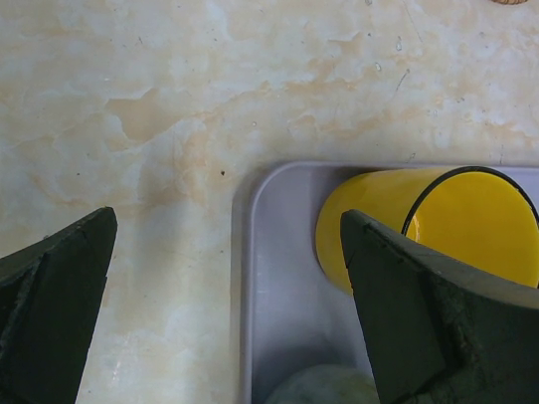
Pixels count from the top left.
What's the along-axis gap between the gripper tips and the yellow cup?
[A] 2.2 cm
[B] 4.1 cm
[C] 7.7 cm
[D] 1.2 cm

B

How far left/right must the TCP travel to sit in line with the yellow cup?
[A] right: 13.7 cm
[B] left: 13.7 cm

A

